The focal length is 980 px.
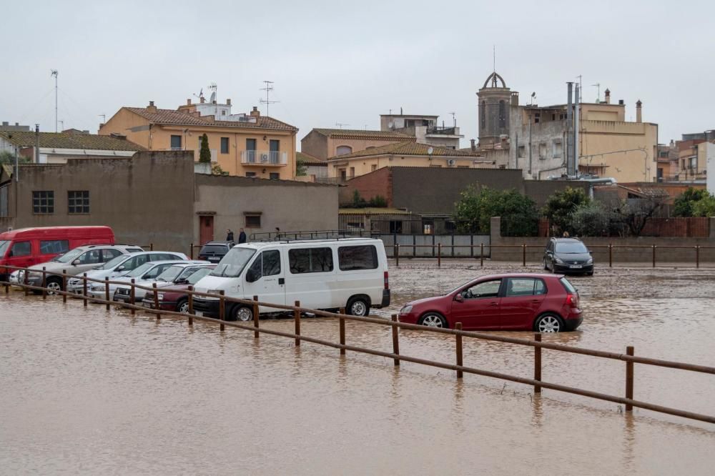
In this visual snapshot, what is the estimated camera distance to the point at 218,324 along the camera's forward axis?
71.4 feet

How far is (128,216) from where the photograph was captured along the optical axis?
46.7 metres

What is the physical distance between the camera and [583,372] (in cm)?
1555

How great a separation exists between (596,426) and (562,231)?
40.1 metres

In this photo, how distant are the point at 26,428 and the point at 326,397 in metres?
3.96

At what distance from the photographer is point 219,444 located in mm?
11039

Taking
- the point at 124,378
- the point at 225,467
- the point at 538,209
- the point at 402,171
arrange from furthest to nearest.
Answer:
1. the point at 402,171
2. the point at 538,209
3. the point at 124,378
4. the point at 225,467

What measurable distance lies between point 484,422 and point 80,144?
181 feet

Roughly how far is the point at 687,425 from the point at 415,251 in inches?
1461

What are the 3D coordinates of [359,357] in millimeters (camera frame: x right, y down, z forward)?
(31, 2065, 17062)

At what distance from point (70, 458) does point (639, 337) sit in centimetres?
1303

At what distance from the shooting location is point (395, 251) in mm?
46125

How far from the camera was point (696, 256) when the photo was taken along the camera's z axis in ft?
145

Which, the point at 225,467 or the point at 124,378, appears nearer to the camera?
the point at 225,467

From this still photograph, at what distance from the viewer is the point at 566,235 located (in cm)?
4562

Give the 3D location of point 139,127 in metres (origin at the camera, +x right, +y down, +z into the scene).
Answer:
(-15.64, -7.91, 70.44)

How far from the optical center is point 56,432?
1160cm

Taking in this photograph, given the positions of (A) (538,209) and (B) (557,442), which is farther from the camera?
(A) (538,209)

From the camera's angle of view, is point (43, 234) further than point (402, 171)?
No

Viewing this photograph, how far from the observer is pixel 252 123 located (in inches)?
2886

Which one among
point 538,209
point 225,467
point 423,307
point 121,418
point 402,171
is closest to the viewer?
point 225,467

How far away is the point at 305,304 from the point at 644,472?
43.6ft

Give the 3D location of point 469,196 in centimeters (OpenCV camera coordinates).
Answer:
(634, -237, 5575)
